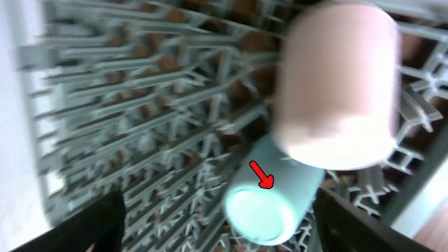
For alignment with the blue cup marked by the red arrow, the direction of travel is right.
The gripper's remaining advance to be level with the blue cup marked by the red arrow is 0.06m.
